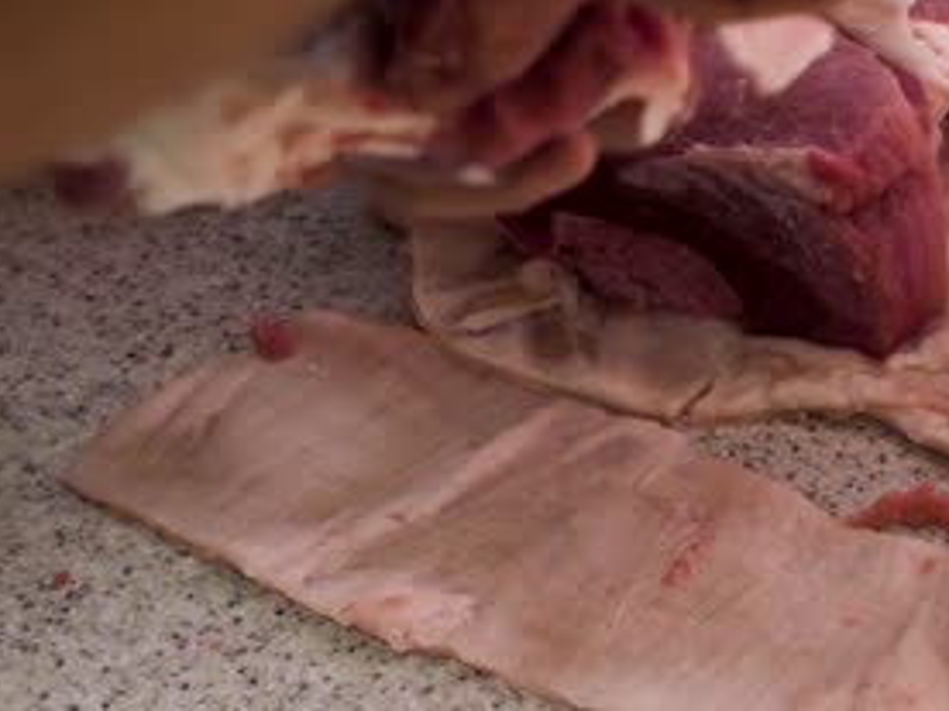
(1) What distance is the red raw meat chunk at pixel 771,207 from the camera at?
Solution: around 1323 mm
